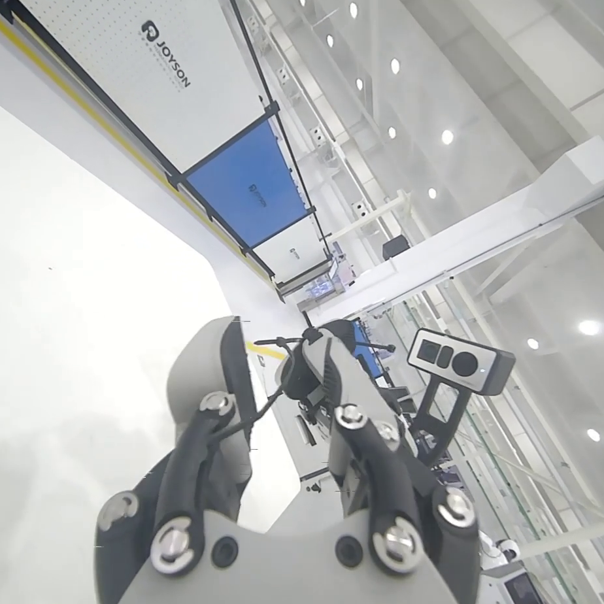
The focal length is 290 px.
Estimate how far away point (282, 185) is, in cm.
219.7
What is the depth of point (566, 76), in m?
2.611
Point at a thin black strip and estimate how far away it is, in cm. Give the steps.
Location: (270, 113)
Edge pixels: (187, 177), (277, 105)
Size in the image = sqrt((277 - 187)**2 + (177 - 105)**2) = 115 px
Real size ~ 69.3 cm
Distance = focal length * real size / size in the image = 290 * 69.3 / 115 = 174.8 cm
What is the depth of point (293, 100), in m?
4.512
